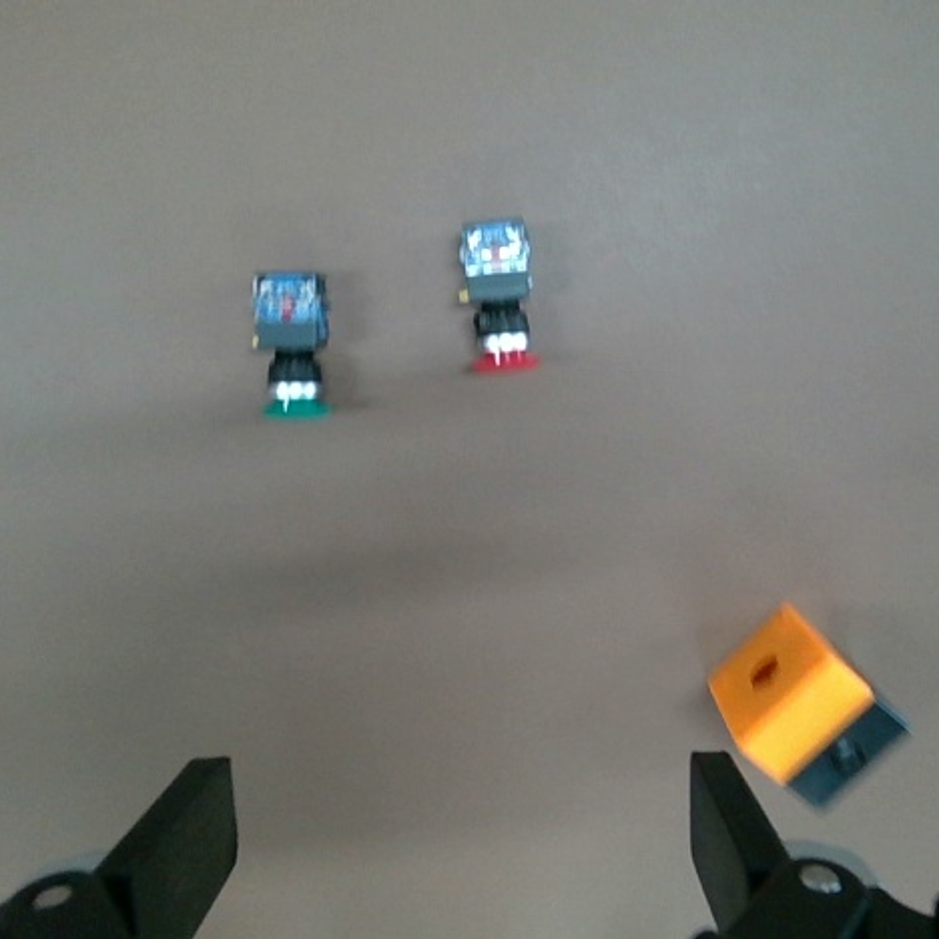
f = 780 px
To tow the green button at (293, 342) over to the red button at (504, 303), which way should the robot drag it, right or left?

right

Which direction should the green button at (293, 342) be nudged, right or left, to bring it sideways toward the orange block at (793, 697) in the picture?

right

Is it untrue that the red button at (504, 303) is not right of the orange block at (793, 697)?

no

